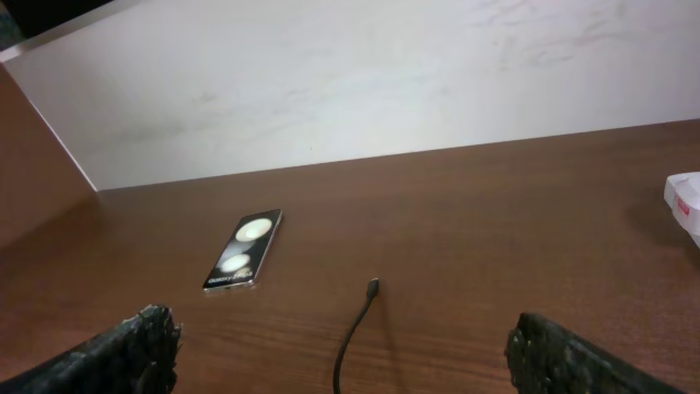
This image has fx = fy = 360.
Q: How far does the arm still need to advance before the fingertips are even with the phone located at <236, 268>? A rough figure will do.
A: ~31 centimetres
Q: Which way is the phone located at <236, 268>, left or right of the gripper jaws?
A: left
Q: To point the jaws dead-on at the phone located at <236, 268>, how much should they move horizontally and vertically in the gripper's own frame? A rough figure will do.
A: 14 centimetres to the left / 21 centimetres down
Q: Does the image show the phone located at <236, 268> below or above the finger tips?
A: above
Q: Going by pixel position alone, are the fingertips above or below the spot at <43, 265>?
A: below
